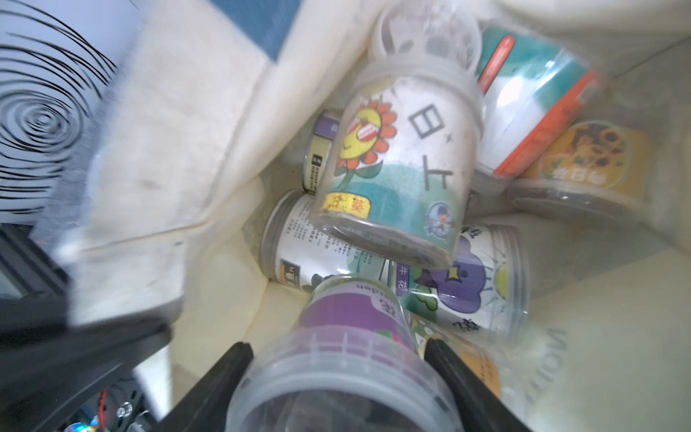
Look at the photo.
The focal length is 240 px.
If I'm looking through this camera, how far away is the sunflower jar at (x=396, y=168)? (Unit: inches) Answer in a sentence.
Along the camera's viewing axis, the sunflower jar at (x=396, y=168) is 4.3 in out.

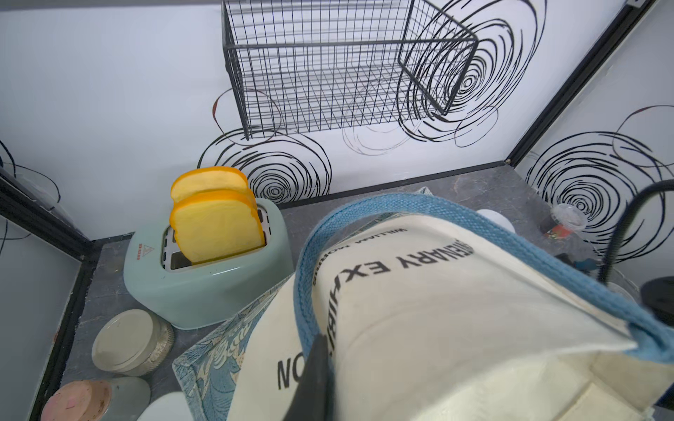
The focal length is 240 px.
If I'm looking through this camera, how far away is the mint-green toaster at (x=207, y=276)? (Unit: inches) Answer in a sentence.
Along the camera's viewing axis, the mint-green toaster at (x=207, y=276) is 12.6 in out.

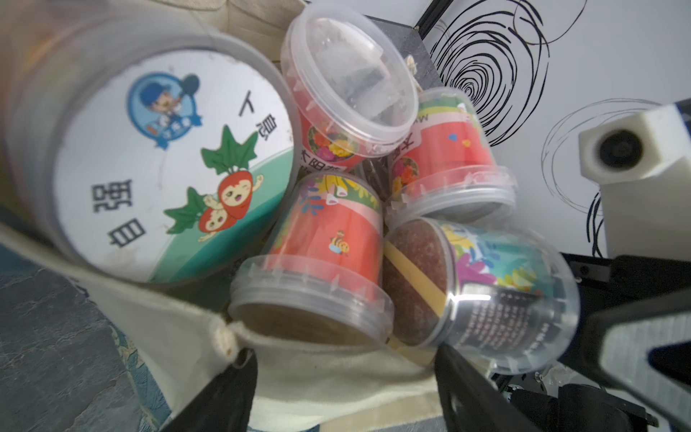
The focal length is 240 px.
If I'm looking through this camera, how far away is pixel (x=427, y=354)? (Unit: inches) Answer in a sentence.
Along the camera's viewing axis, pixel (x=427, y=354) is 3.9 in out.

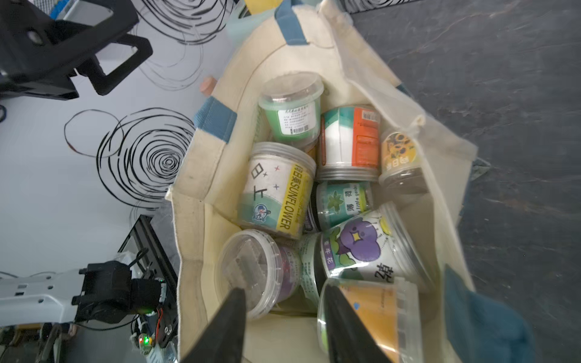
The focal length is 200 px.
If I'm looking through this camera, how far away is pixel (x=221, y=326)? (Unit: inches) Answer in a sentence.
Along the camera's viewing axis, pixel (x=221, y=326) is 2.7 in out.

